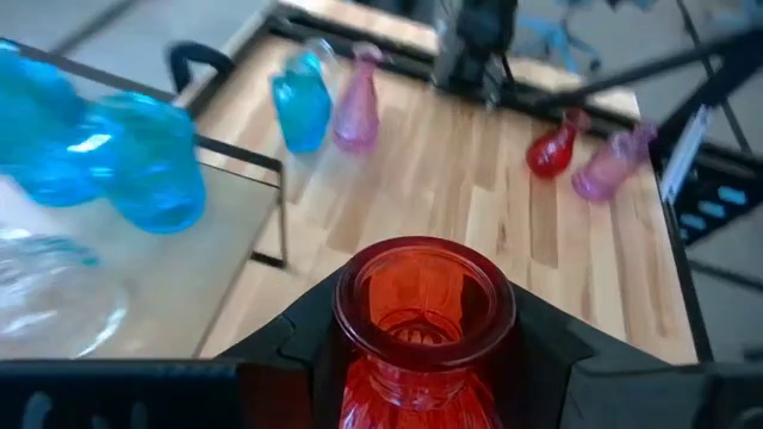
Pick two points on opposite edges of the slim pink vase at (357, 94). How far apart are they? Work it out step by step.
Physical size: about 15.1 cm
Endpoints: (354, 153), (360, 43)
Apparent size = sqrt((360 - 354)^2 + (153 - 43)^2) = 110 px
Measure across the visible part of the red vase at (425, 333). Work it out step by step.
Physical size: about 3.3 cm
Endpoints: (345, 333), (507, 333)
Apparent size = 507 - 345 = 162 px
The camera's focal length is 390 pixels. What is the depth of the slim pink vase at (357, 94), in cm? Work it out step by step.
Depth = focal length * physical size / apparent size = 390 * 15.1 / 110 = 53.5 cm
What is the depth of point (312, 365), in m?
0.057
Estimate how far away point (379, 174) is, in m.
0.556
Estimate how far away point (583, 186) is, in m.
0.602
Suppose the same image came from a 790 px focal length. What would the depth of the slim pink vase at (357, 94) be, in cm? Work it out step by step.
Depth = focal length * physical size / apparent size = 790 * 15.1 / 110 = 108.4 cm
